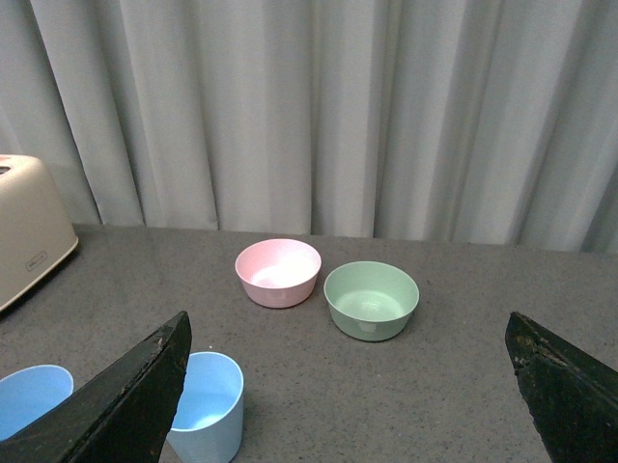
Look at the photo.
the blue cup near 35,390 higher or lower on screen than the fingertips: lower
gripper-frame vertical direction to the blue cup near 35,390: down
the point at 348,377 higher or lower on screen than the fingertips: lower
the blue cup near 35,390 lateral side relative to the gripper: left
